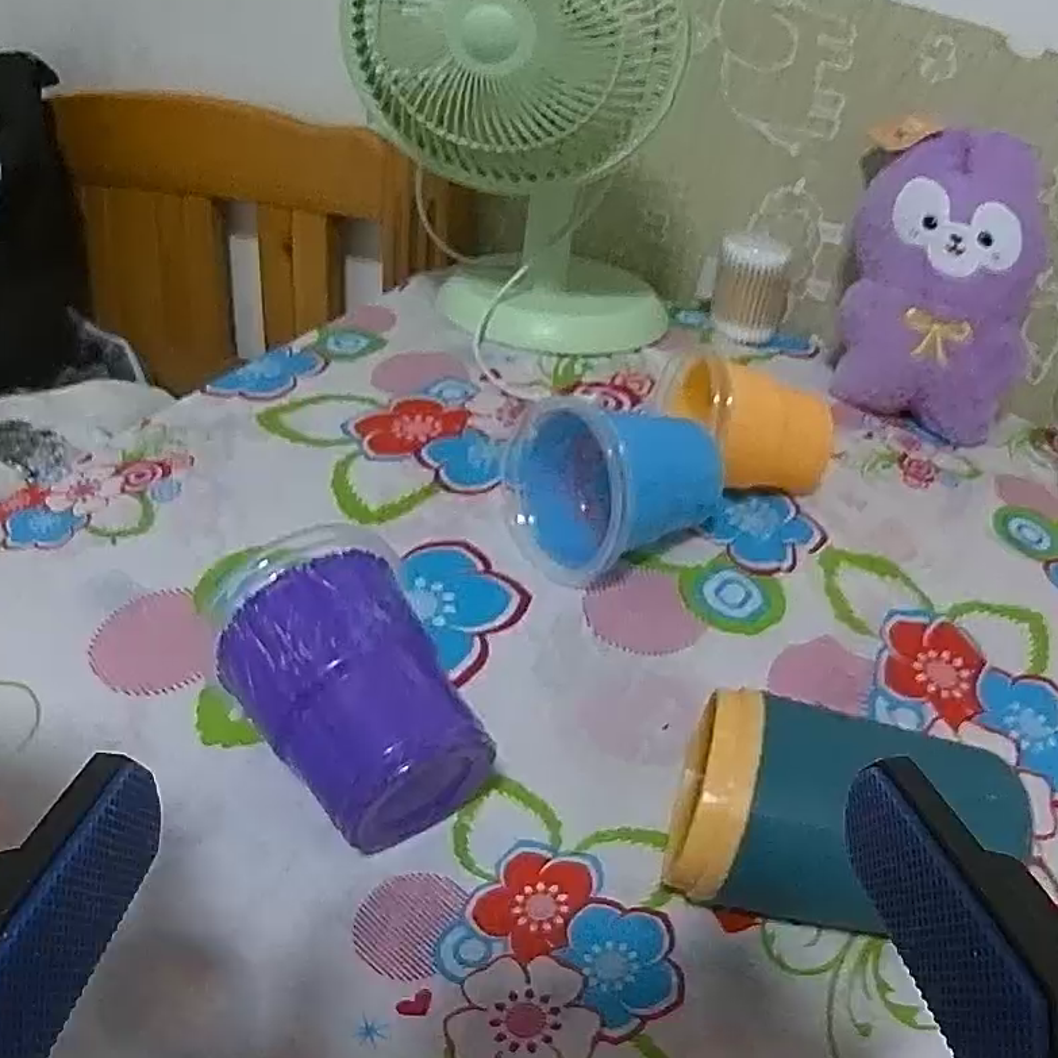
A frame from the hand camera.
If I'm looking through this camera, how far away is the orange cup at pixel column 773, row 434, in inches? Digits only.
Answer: 15.5
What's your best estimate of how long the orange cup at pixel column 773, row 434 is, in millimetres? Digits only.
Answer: 91
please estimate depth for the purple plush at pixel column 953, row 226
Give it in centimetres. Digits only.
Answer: 46.7
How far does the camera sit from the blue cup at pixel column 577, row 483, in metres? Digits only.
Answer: 0.389
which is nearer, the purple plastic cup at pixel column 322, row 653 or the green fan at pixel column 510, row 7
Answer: purple plastic cup
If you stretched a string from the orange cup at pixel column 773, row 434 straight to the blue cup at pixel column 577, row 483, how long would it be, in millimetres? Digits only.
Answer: 102
